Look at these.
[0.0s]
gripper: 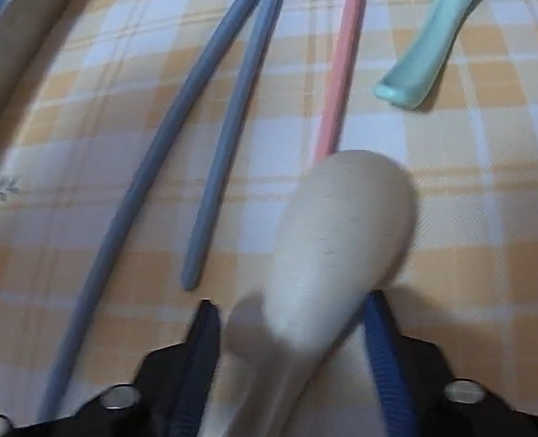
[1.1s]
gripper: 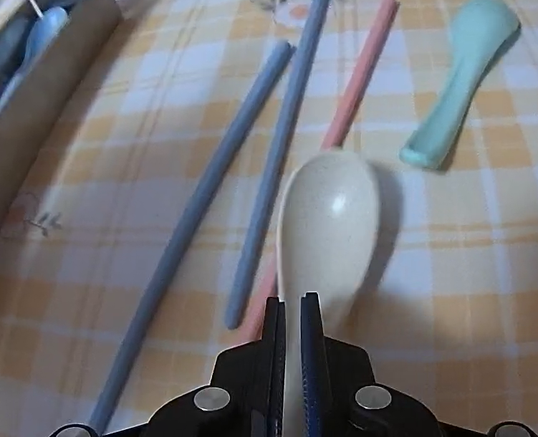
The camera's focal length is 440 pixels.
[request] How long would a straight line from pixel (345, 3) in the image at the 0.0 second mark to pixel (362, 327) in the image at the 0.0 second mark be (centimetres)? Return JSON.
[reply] {"answer_cm": 15}
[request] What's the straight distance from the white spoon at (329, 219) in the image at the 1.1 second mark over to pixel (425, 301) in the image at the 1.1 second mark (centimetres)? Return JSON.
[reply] {"answer_cm": 5}
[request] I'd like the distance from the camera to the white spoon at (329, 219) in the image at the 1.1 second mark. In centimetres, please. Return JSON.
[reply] {"answer_cm": 17}
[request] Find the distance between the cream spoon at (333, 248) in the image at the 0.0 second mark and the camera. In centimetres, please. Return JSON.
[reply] {"answer_cm": 12}
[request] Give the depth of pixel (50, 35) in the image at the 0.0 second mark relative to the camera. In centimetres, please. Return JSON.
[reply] {"answer_cm": 24}
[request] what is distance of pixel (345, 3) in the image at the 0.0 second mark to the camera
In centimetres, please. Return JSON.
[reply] {"answer_cm": 19}
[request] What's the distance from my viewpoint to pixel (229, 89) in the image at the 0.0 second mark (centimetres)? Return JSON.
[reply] {"answer_cm": 18}
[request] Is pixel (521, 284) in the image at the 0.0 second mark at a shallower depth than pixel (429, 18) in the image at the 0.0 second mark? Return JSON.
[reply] {"answer": true}
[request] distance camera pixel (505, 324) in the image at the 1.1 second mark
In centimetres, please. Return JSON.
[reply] {"answer_cm": 13}
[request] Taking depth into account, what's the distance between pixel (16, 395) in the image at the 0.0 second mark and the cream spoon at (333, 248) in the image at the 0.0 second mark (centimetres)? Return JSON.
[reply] {"answer_cm": 13}
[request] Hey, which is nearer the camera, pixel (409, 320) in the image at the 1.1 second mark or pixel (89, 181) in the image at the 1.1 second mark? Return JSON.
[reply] {"answer": "pixel (409, 320) in the image at the 1.1 second mark"}
